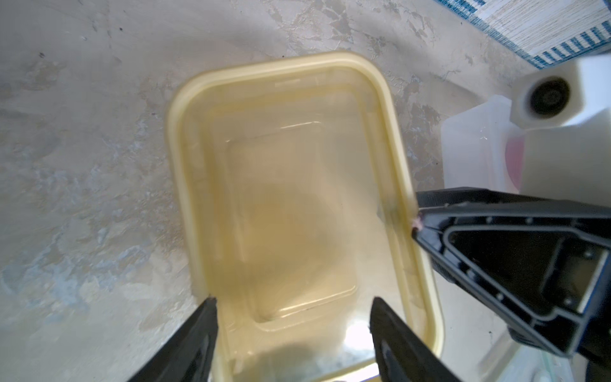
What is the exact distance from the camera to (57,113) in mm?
133

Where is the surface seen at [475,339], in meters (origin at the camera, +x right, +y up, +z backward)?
(0.231, -0.185, -0.274)

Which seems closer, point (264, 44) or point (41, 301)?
point (41, 301)

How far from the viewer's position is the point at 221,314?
155 millimetres

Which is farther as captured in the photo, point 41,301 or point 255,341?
point 255,341

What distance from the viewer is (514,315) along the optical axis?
104mm

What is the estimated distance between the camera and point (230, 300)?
159 mm

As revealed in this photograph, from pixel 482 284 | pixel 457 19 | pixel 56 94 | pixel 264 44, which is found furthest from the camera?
pixel 457 19

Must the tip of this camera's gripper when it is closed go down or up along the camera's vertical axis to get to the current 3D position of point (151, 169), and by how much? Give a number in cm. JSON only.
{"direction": "up", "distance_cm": 6.1}

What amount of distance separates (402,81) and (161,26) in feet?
0.870

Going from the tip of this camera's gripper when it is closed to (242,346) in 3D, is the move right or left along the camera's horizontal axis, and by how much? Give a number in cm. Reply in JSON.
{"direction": "left", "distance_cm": 4.0}

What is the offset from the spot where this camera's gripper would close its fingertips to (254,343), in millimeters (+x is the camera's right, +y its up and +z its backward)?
(-31, -61, -66)

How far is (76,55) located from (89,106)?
0.107ft

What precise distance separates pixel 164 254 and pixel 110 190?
52mm

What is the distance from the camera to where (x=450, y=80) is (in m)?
0.323

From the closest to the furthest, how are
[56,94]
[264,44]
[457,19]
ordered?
[56,94]
[264,44]
[457,19]

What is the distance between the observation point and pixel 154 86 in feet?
0.515

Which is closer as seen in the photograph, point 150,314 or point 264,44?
point 150,314

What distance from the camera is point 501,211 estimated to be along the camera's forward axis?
0.344 ft

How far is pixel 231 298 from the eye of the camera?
0.160 metres

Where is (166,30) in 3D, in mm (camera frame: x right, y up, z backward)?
(-99, 112, -165)

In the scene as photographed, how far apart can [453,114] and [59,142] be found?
427mm

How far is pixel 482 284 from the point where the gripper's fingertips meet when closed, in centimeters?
9.4

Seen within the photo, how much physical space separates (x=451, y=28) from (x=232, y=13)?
0.358m

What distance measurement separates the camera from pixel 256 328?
0.163 metres

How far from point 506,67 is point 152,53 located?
59.0 cm

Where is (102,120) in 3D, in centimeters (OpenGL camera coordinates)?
(-12.8, 4.0, -14.2)
